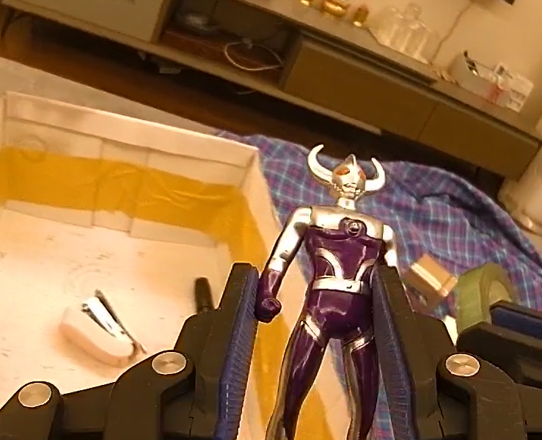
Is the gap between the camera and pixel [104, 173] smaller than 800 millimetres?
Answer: Yes
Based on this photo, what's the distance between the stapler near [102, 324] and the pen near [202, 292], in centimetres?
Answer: 9.8 centimetres
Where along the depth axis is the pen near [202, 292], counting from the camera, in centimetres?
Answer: 38.4 centimetres
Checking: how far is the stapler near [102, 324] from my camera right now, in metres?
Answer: 0.312 metres
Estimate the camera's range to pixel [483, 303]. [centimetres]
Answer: 14.2 centimetres
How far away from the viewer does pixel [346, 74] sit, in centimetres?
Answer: 151.8 centimetres
